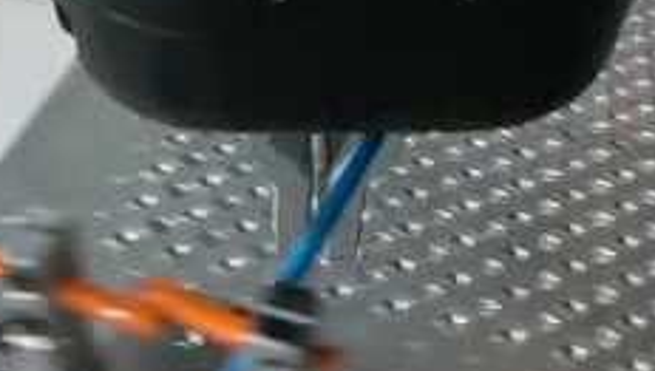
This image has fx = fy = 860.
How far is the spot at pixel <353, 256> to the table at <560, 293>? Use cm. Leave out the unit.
7.5

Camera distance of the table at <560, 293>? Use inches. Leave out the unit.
12.5

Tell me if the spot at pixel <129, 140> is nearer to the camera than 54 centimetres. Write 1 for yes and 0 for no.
1

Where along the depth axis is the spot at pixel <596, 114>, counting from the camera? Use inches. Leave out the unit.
15.8

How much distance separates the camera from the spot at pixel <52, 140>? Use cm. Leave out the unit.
34.5

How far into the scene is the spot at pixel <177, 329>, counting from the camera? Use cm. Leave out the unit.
27.7

